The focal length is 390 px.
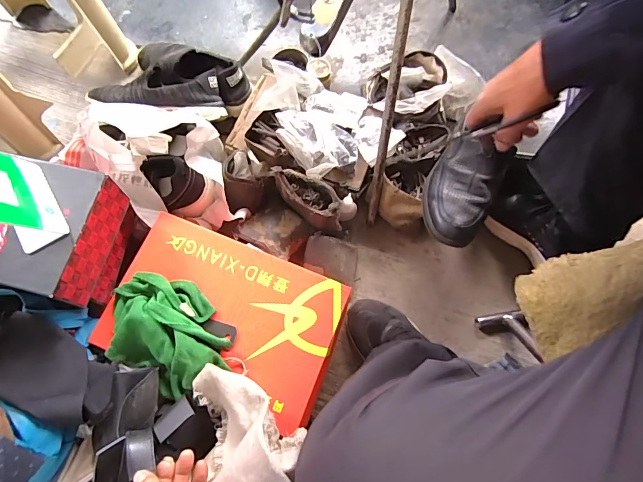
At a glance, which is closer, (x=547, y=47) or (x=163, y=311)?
(x=547, y=47)

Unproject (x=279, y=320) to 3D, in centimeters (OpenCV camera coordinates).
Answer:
(-6.2, 11.4, 55.9)

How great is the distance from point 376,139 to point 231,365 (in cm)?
44.1

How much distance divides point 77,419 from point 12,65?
2.626ft

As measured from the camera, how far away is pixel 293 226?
0.68 meters

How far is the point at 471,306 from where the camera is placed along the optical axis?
690 millimetres

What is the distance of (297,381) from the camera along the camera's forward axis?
530mm

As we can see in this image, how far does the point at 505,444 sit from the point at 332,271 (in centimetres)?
49.6

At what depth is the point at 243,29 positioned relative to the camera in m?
0.88

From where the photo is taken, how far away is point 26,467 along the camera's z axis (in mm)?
399

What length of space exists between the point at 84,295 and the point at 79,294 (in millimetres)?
15

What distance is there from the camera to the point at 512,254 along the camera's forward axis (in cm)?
71.7

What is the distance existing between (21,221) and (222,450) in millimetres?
344

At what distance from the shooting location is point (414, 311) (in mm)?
690

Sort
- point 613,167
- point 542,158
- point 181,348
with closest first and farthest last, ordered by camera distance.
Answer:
point 181,348 < point 613,167 < point 542,158

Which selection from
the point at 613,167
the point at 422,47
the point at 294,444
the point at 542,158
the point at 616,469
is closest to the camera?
the point at 616,469

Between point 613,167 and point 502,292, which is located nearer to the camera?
point 613,167

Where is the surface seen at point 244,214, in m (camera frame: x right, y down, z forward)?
(-0.135, -0.045, 0.671)

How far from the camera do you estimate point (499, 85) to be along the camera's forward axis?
1.508ft

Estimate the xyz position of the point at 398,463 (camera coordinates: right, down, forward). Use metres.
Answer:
(0.036, 0.106, 0.192)

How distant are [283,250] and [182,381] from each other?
257 mm

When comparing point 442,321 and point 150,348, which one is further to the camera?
point 442,321

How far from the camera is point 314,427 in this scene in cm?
30.0
